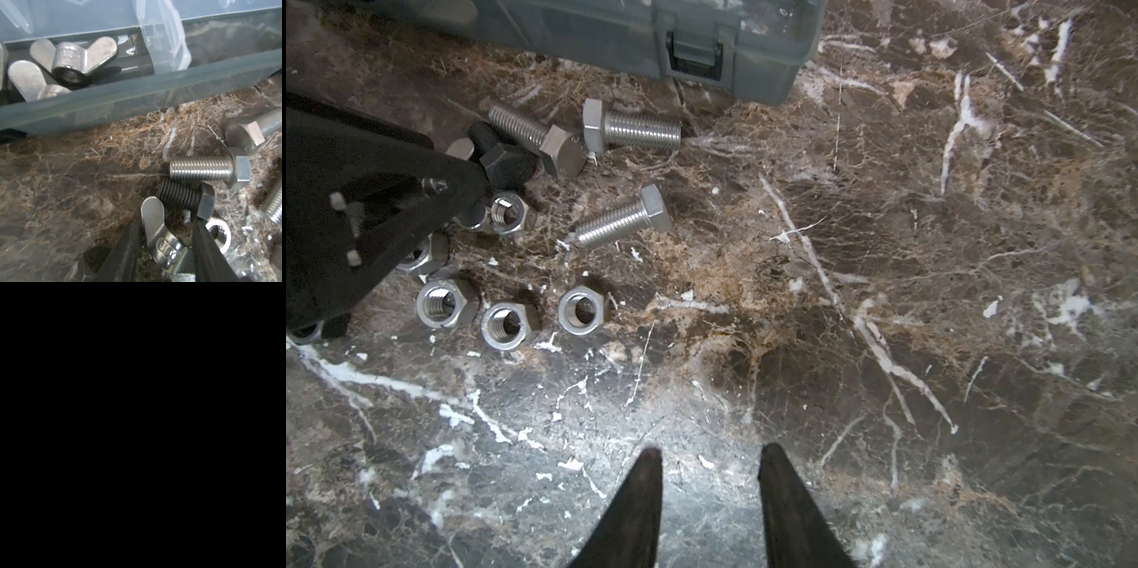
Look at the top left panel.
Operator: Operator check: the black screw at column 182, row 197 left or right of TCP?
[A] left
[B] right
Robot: [B]
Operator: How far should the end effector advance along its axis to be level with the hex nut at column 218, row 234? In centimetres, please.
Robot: 0.7 centimetres.
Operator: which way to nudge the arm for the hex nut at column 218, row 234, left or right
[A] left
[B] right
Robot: [B]
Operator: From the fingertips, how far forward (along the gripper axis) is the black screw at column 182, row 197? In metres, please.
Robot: 0.009 metres.
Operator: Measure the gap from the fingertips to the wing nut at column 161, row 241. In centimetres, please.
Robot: 0.6 centimetres.
